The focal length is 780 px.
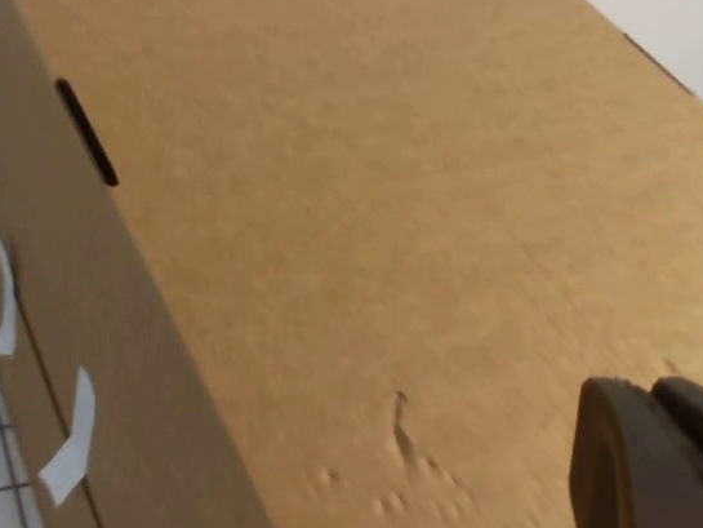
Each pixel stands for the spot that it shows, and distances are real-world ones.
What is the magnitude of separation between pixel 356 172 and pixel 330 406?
3.49 inches

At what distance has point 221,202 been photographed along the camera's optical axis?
0.721 ft

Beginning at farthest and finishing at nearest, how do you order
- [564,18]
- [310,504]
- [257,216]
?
[564,18], [257,216], [310,504]

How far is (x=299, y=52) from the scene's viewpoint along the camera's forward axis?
287mm

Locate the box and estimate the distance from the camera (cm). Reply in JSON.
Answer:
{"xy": [361, 209], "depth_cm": 23.5}

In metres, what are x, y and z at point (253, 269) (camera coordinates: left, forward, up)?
(0.026, 0.205, -0.001)

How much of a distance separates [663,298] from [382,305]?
95mm

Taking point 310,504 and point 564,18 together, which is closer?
point 310,504

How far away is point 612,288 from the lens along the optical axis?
9.54 inches

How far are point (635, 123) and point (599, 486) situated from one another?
0.243 m

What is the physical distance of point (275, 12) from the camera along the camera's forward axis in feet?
0.990

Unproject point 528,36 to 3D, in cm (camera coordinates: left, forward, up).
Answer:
(-7.6, 34.2, 9.8)

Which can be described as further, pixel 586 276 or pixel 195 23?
pixel 195 23

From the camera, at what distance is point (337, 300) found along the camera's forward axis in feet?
0.677

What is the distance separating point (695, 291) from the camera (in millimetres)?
251

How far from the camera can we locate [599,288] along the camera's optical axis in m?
0.241

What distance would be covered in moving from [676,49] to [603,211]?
51.6 centimetres

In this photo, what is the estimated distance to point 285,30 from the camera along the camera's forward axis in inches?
11.60
